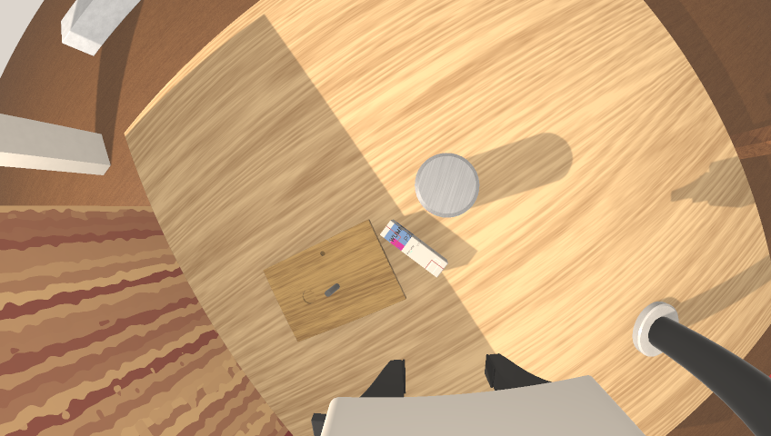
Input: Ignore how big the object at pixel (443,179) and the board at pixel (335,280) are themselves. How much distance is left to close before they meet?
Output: 7.5 centimeters
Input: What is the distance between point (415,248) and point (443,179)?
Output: 12.1 centimeters
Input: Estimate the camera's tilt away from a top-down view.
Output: 8°
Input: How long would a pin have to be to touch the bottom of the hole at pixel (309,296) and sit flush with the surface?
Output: 0.4 centimeters
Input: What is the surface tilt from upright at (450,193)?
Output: 90°
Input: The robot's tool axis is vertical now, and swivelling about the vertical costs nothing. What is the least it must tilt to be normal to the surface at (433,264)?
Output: 0°
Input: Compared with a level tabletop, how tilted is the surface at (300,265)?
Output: 0°
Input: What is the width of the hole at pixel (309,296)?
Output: 2.1 centimeters
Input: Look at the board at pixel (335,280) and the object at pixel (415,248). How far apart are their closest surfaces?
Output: 1.0 centimeters
